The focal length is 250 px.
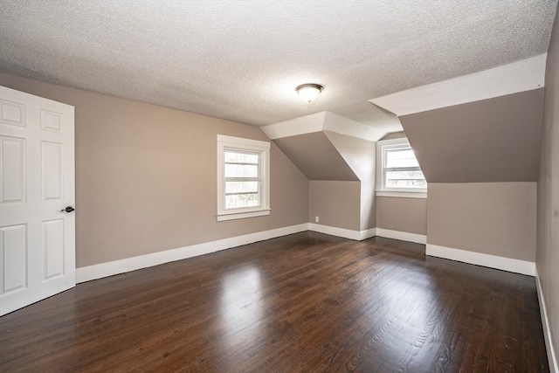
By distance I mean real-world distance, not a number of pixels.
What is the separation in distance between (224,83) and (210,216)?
2294mm

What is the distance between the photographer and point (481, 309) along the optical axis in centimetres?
248

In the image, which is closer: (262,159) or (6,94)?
(6,94)

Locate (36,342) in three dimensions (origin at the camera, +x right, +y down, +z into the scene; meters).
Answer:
(-1.90, 1.22, 1.97)

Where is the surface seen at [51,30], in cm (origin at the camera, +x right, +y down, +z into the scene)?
(-171, -118, 190)

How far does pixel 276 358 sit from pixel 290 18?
94.5 inches

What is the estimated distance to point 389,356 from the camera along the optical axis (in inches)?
72.0

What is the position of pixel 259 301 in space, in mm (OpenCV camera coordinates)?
(-205, 1201, 2627)

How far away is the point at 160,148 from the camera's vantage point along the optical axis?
3.75m

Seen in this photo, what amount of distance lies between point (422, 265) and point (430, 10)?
10.9 ft

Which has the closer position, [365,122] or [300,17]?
[300,17]

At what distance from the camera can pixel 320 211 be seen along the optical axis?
5.97m

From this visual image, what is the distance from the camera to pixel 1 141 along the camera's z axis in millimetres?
2350

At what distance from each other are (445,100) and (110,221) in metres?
4.43

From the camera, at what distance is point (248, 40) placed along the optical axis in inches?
79.8

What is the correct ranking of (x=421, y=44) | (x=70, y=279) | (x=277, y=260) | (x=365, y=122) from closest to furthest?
(x=421, y=44), (x=70, y=279), (x=277, y=260), (x=365, y=122)

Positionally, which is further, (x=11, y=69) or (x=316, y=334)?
(x=11, y=69)

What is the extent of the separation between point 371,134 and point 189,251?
4.11 m

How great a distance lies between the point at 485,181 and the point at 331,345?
3.42 metres

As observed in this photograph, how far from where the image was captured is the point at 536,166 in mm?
3160

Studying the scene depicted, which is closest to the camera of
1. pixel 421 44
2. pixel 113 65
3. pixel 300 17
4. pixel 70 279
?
pixel 300 17

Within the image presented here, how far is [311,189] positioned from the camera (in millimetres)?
6184

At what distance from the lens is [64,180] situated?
2826 millimetres
